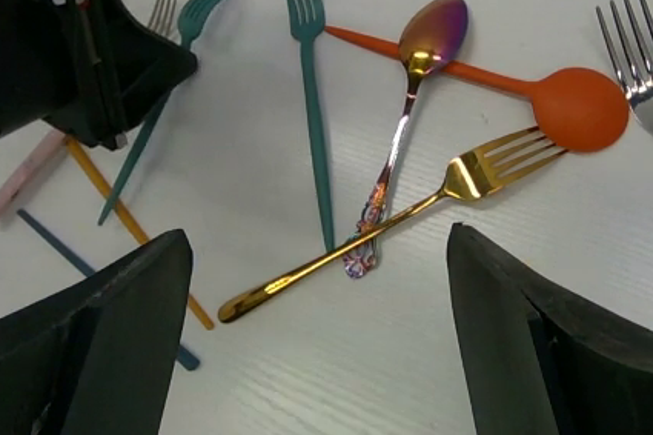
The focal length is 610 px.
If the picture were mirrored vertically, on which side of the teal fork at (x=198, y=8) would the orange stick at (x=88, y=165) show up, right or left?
left
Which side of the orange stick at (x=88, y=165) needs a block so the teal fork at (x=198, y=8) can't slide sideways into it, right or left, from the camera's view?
right
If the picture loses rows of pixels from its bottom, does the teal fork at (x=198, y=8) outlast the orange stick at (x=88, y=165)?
yes
